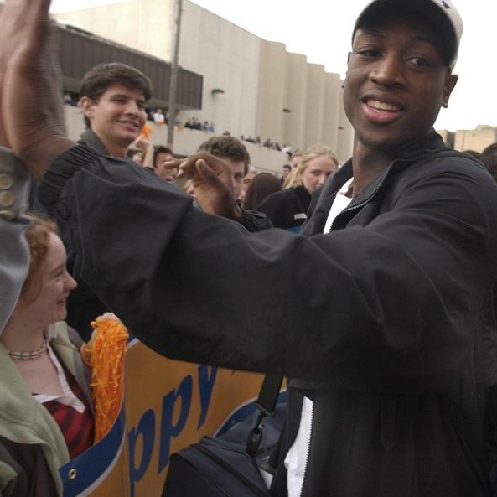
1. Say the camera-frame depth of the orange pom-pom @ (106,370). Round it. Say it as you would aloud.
two hundred four centimetres
